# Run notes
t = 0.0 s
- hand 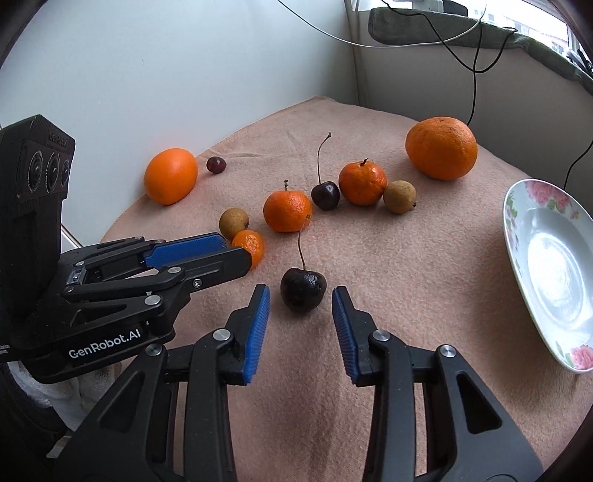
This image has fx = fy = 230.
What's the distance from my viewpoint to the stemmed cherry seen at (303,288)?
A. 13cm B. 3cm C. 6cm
A

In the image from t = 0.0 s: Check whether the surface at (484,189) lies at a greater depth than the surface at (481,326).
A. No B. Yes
B

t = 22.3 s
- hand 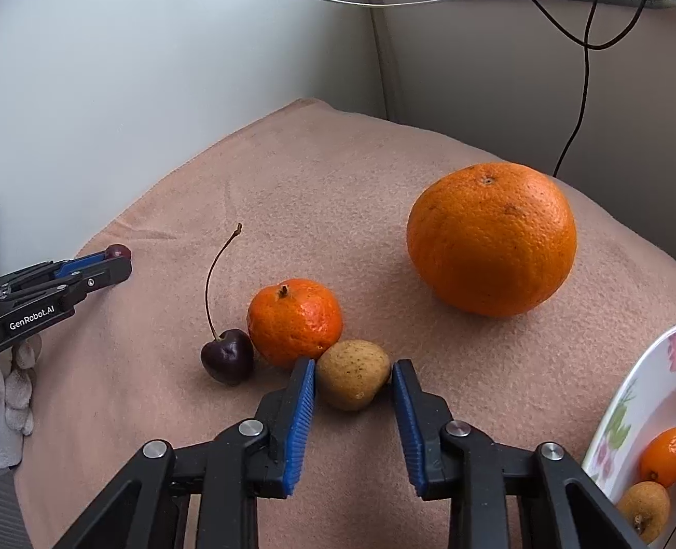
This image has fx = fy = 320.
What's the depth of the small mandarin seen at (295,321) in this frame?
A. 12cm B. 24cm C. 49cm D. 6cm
A

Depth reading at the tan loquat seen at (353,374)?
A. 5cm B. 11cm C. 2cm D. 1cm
B

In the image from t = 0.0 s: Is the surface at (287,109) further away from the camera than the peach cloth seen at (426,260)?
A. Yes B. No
A

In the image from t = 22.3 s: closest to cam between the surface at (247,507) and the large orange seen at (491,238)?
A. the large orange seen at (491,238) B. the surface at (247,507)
B

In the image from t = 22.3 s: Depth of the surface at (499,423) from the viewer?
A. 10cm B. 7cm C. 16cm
A

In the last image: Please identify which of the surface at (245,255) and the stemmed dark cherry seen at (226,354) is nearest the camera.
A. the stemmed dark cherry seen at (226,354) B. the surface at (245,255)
A

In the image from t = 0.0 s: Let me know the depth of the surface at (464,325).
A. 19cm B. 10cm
B

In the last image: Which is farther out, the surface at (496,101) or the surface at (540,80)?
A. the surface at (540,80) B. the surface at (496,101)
B

